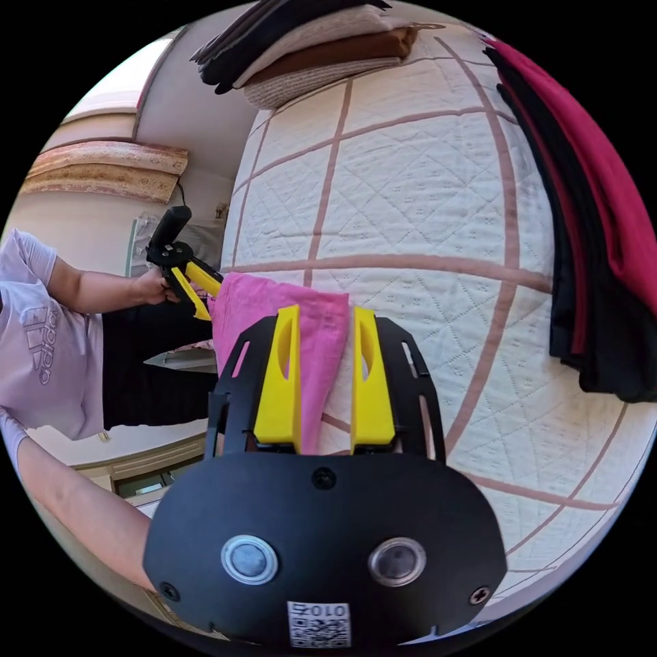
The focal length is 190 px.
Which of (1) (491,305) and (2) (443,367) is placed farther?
(2) (443,367)

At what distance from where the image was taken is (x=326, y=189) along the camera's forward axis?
0.583 feet

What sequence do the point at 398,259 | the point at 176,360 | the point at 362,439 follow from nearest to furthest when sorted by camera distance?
the point at 362,439, the point at 398,259, the point at 176,360

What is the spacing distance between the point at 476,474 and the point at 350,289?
0.702ft

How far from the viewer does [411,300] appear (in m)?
0.144

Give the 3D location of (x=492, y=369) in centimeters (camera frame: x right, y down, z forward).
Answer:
(12.1, 2.5, 11.0)

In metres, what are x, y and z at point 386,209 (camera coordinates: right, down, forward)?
(0.051, -0.111, 0.142)

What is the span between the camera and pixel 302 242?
0.657 feet

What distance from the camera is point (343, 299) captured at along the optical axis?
0.175m

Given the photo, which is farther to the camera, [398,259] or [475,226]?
[398,259]

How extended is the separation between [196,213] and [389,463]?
1858 millimetres

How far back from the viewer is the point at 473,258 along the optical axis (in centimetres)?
10.9

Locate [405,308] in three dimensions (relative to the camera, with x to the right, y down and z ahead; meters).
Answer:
(0.063, -0.022, 0.148)

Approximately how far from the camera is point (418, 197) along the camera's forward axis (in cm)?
12.3

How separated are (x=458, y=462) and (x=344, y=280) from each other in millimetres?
201

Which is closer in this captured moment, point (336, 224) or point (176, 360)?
point (336, 224)

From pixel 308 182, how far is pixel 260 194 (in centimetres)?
10.8

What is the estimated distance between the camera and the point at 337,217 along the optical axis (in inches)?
6.74

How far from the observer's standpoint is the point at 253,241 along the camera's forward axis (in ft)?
0.835

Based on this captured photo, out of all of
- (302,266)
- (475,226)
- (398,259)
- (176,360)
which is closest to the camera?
(475,226)

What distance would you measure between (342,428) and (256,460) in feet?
0.536

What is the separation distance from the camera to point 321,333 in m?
0.188

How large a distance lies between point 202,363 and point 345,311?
150.7cm
